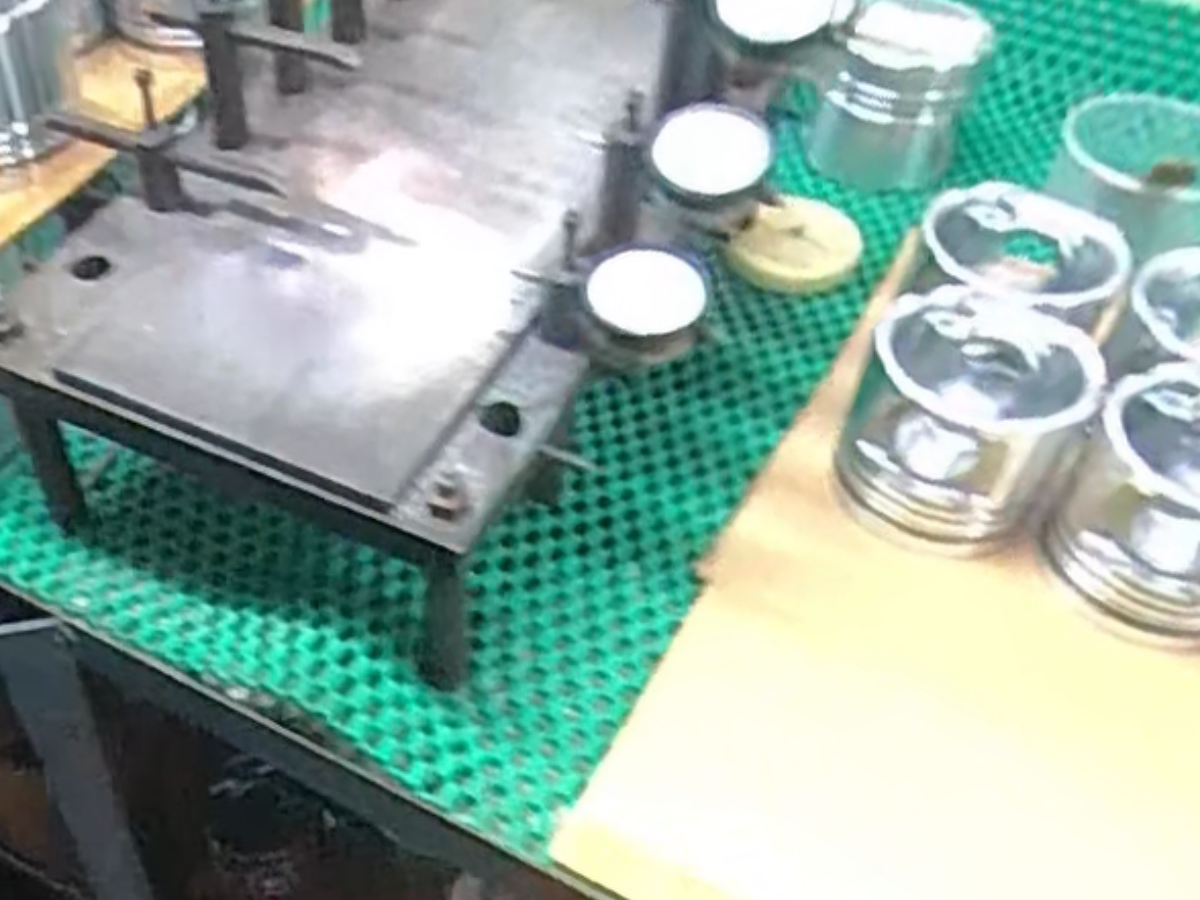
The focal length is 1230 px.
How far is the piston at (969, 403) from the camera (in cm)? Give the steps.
Edges: (1010, 301), (930, 543)
True size ≈ 14.1 cm
Size in pixels = sqrt((1010 - 930)^2 + (543 - 301)^2) = 255 px
Depth = focal length * true size / size in pixels = 1230 * 14.1 / 255 = 68.0 cm
